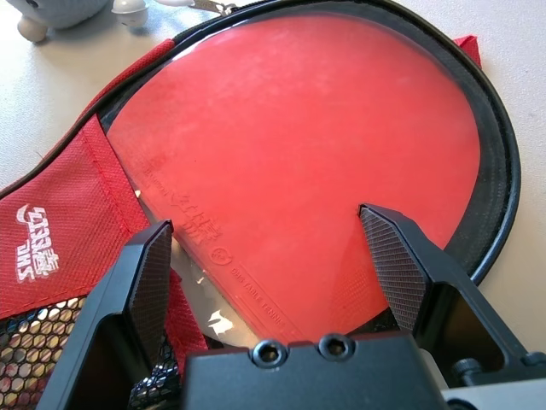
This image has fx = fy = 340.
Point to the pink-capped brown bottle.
not in the image

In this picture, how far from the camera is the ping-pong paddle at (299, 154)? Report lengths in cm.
13.2 cm

